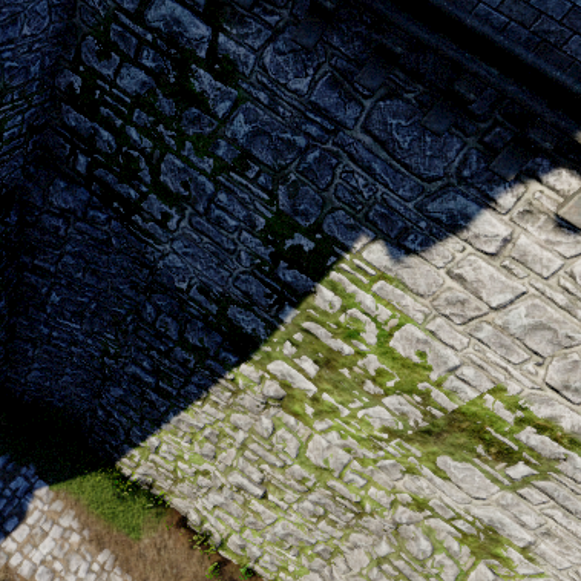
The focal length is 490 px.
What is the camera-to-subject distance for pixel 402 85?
6332 mm

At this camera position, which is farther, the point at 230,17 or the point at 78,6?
the point at 78,6

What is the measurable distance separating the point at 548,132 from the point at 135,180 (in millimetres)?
6501

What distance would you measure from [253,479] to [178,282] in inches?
206

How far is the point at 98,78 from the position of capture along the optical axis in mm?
7695

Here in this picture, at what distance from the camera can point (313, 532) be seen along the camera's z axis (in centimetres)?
1275

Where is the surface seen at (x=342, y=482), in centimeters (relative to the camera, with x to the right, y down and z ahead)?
(101, 410, 1170)

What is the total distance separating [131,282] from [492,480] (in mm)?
7980

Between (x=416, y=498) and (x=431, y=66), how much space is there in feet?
29.2

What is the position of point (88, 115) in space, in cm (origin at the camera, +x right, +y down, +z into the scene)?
(-372, -322, 824)

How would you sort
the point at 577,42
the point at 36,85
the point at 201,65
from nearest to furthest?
the point at 577,42
the point at 201,65
the point at 36,85

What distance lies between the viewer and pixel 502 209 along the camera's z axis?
697 centimetres

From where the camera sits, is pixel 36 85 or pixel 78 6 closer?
pixel 78 6

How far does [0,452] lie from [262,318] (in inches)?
317

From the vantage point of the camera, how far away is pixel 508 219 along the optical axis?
704 cm

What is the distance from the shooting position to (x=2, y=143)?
781 cm

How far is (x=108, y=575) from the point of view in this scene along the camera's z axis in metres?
12.1

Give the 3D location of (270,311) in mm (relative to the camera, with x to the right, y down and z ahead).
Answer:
(-450, 360, 9652)

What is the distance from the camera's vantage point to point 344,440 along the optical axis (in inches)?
441

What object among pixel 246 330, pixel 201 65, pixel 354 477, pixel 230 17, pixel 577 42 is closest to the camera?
pixel 577 42

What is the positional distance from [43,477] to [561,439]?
11.4 meters

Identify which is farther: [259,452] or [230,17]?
[259,452]

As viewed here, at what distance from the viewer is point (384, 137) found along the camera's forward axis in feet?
22.4
